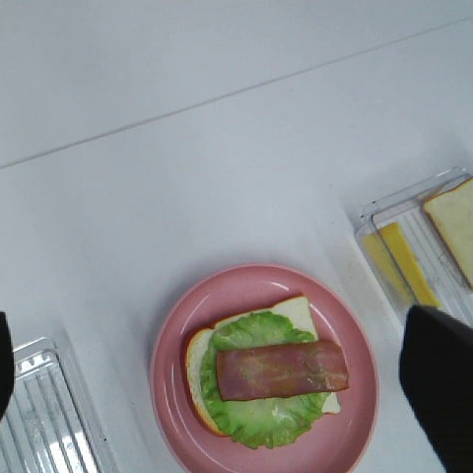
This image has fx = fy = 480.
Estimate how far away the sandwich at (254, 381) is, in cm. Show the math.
True size: about 14.9 cm
Opposite edges: (190, 400), (343, 355)
Apparent size = sqrt((343 - 190)^2 + (400 - 355)^2) = 159 px
Distance = focal length * true size / apparent size = 480 * 14.9 / 159 = 45.0 cm
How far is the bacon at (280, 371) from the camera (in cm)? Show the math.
True size: about 12.3 cm
Opposite edges: (217, 377), (345, 365)
Apparent size = sqrt((345 - 217)^2 + (377 - 365)^2) = 129 px
Distance = focal length * true size / apparent size = 480 * 12.3 / 129 = 45.8 cm
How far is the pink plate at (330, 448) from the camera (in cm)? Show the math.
True size: about 20.8 cm
Opposite edges: (151, 368), (374, 368)
Apparent size = 374 - 151 = 223 px
Distance = focal length * true size / apparent size = 480 * 20.8 / 223 = 44.8 cm
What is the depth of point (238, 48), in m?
0.59
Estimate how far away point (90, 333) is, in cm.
46.0
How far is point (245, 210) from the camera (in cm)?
52.2
